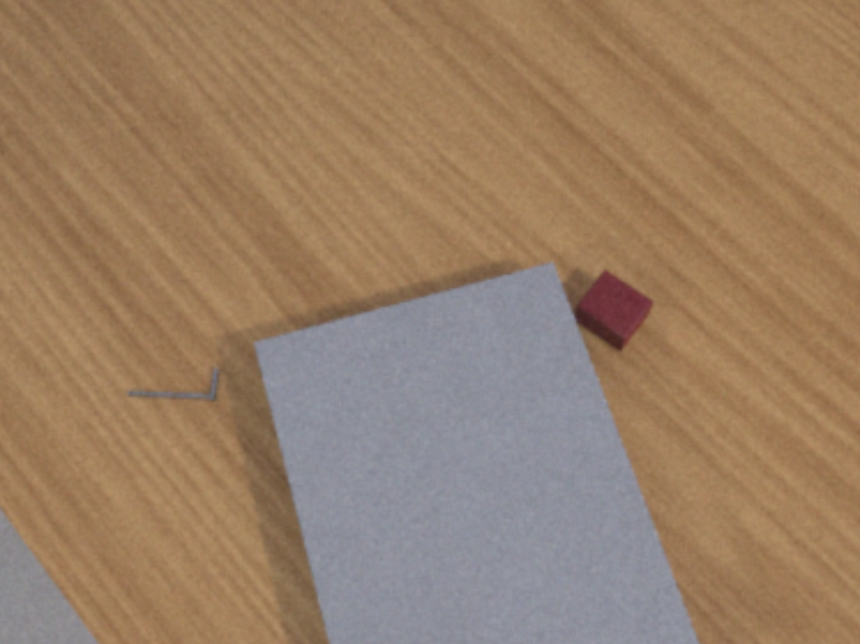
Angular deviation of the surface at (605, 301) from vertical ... 90 deg
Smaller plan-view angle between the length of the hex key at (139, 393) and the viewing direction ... 87 deg
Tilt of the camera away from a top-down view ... 25 deg
